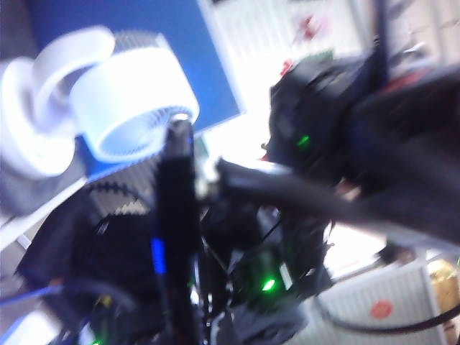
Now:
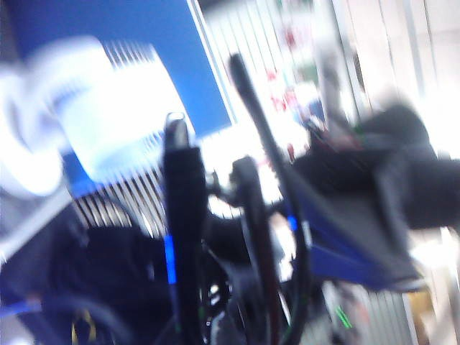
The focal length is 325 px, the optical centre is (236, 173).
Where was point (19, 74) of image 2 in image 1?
[34, 62]
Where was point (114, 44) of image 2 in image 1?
[124, 31]
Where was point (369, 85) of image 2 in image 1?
hidden
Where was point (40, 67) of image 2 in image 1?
[51, 52]
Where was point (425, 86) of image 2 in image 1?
hidden
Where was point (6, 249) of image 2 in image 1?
[21, 227]
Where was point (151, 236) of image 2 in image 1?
hidden
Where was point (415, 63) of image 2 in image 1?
[440, 55]
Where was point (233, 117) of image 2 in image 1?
[242, 107]
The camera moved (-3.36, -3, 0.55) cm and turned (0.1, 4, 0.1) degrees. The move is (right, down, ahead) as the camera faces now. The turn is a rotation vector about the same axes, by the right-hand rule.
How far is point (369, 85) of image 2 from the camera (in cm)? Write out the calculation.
Match in image 1: hidden, so can't triangulate
Depth ≈ 242.2 cm
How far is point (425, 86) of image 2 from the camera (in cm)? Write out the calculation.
Match in image 1: hidden, so can't triangulate
Depth ≈ 238.6 cm
